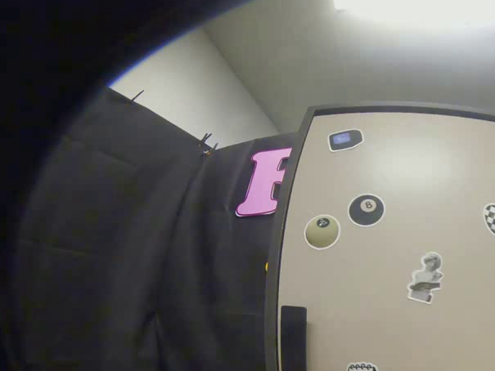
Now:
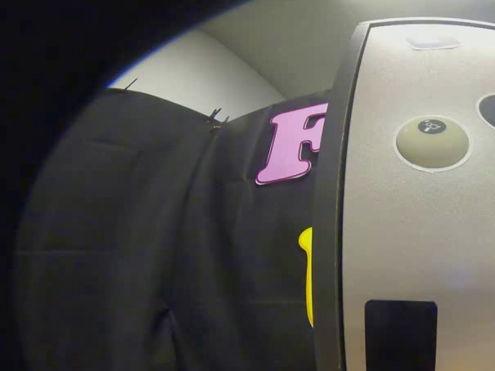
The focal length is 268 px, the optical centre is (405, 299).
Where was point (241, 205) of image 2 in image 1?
[222, 232]
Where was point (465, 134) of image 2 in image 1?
[338, 227]
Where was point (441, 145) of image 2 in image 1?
[325, 234]
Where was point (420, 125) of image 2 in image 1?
[318, 221]
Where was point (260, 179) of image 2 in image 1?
[239, 211]
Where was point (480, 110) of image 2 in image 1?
[349, 210]
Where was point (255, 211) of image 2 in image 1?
[233, 238]
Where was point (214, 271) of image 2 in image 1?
[196, 284]
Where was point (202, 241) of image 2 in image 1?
[188, 257]
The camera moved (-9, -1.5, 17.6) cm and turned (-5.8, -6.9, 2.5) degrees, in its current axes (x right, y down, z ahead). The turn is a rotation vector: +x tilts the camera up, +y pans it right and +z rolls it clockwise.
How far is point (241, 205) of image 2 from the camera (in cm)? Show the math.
Same point in image 1: (222, 232)
Lens distortion: too large to triangulate
Estimated depth ≈ 66.4 cm
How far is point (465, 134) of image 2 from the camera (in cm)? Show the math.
Same point in image 1: (338, 227)
Lens distortion: too large to triangulate
Estimated depth ≈ 13.2 cm
